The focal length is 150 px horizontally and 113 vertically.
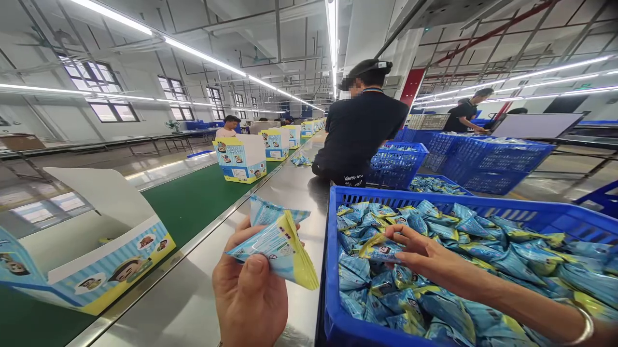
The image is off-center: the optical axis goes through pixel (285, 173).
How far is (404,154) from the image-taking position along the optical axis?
1079mm

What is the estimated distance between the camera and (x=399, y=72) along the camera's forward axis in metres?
1.67

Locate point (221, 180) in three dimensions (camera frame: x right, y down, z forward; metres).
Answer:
(-0.474, 0.071, 1.114)

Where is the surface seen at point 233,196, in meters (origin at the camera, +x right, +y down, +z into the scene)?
(-0.341, 0.200, 0.977)

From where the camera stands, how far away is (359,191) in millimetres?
563

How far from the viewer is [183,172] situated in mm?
1231

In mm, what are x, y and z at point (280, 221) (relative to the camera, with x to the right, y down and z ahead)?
(-4, 58, 138)

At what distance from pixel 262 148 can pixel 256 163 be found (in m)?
0.13

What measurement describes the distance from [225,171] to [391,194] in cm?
87.3

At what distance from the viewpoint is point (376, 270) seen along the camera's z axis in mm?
398

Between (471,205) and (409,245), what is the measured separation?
0.45 m

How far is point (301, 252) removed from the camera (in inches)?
4.84

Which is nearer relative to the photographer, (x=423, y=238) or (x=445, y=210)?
(x=423, y=238)

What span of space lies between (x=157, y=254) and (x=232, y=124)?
218.4cm

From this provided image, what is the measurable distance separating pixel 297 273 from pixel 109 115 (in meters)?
7.09

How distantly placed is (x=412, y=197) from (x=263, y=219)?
0.59 m

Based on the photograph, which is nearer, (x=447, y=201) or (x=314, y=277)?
(x=314, y=277)

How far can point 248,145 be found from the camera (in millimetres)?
840

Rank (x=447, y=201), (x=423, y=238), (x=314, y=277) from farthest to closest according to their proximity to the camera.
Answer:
(x=447, y=201)
(x=423, y=238)
(x=314, y=277)

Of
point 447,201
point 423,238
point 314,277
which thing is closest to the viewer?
point 314,277

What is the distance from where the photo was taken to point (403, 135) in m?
3.31

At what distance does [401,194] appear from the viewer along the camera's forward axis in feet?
1.75
